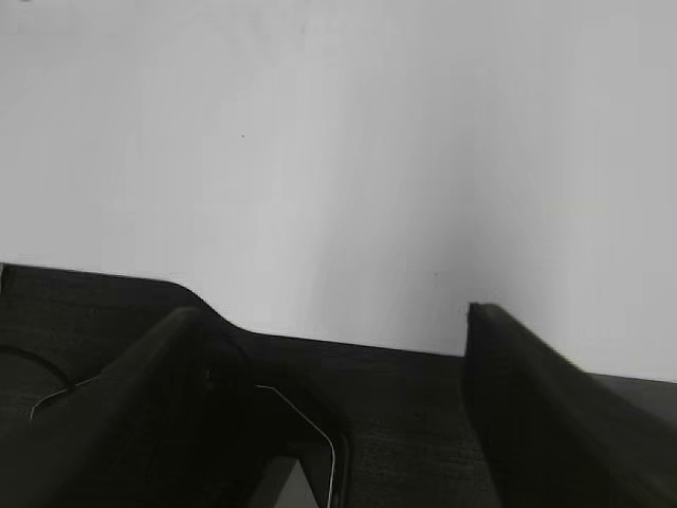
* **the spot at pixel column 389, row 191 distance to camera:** 31.1 cm
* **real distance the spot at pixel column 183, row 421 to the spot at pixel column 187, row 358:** 1.3 cm
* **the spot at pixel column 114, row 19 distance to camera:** 34.4 cm
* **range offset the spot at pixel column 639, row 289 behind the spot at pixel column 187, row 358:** 18.4 cm
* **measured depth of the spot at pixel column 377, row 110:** 32.2 cm
